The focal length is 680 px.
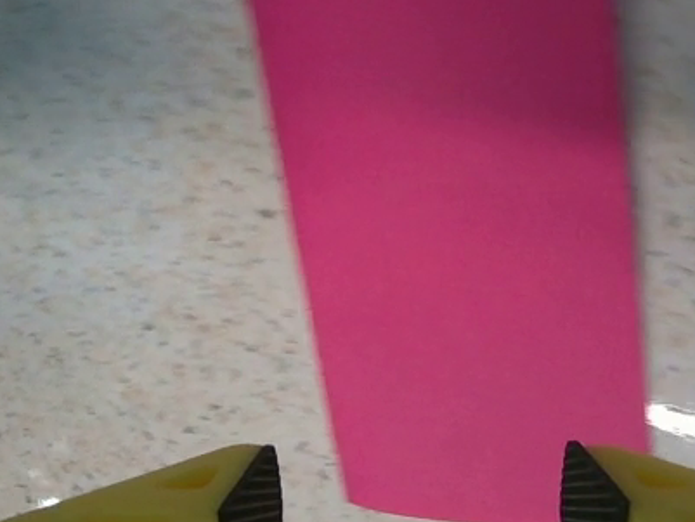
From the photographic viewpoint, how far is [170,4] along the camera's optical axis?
8.36 inches

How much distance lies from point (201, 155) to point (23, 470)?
18.1 cm

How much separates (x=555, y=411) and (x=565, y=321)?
0.085 ft

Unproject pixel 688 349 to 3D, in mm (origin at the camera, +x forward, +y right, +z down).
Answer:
(159, 83, 22)

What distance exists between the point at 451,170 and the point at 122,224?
0.414 ft

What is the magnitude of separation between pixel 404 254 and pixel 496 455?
6.3 centimetres

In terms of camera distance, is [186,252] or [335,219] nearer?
[335,219]

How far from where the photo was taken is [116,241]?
24.9 centimetres

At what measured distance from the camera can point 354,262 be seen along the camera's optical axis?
201mm

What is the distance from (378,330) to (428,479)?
0.157 ft

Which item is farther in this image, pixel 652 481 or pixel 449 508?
pixel 449 508

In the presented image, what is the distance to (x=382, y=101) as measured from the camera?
180 mm

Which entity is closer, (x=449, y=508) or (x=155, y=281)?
(x=449, y=508)

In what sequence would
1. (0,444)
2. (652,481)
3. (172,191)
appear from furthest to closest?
(0,444) → (172,191) → (652,481)

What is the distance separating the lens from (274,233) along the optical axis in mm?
213

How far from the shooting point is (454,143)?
0.176 m

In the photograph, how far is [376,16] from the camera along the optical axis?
0.562 feet

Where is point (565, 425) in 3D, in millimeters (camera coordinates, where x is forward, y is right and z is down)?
(180, 59, 44)

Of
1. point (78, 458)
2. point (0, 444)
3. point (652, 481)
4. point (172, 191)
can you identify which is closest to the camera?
point (652, 481)

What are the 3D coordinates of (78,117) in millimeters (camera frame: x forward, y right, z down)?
(244, -93, -51)

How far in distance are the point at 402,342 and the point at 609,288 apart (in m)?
0.062

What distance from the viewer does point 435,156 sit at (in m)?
0.180

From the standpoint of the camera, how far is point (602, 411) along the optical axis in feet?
0.569
